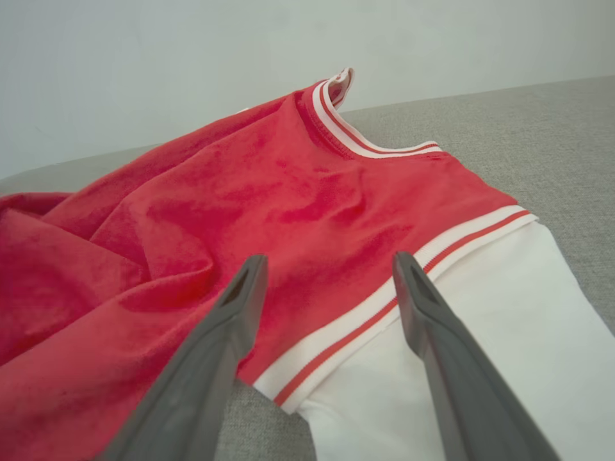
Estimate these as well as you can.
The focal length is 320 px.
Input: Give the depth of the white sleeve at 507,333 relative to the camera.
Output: Approx. 0.116 m.
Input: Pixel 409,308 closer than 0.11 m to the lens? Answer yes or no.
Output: Yes.
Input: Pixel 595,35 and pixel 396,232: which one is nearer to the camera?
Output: Pixel 396,232.
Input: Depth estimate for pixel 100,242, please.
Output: Approx. 0.202 m.
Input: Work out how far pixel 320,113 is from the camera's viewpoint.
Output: Approx. 0.243 m.
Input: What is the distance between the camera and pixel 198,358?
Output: Approx. 0.069 m.
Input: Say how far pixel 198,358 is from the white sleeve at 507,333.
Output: Approx. 0.116 m.
